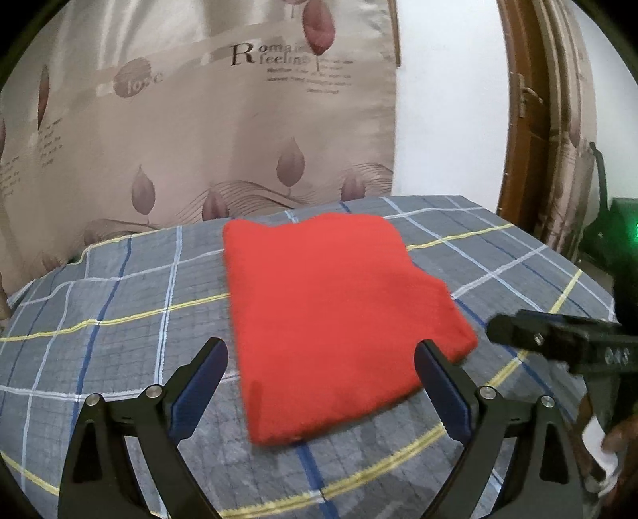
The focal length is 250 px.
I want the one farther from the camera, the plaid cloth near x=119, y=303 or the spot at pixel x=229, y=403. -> In this photo, of the plaid cloth near x=119, y=303 and the spot at pixel x=229, y=403, the more distant one is the plaid cloth near x=119, y=303.
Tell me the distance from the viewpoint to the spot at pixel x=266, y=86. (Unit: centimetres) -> From the lens, the spot at pixel x=266, y=86 is about 30.6cm away.
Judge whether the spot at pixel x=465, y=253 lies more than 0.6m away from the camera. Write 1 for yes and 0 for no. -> 0
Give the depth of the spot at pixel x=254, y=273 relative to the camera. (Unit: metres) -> The distance from the camera to the spot at pixel x=254, y=273 is 0.235m.
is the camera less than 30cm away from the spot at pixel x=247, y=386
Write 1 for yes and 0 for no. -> 1
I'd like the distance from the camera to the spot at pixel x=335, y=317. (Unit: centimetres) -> The range from the camera to the spot at pixel x=335, y=317 is 19.4cm.
